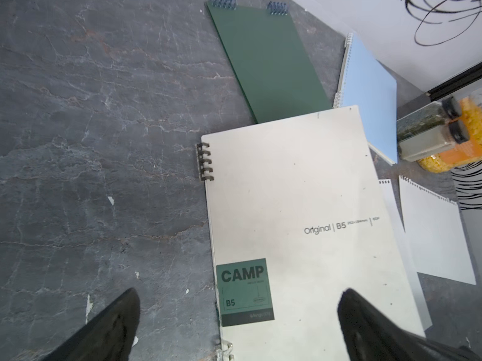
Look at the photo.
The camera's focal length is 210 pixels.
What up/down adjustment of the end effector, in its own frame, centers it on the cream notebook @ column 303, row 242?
Move the gripper 73 millimetres down.
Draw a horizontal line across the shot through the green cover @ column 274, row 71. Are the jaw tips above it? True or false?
False.
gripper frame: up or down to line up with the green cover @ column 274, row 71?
It's up in the gripper's frame.
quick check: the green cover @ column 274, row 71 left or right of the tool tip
I'm going with right.
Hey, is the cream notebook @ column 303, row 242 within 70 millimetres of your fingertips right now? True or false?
False
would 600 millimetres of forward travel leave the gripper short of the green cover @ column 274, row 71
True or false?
False
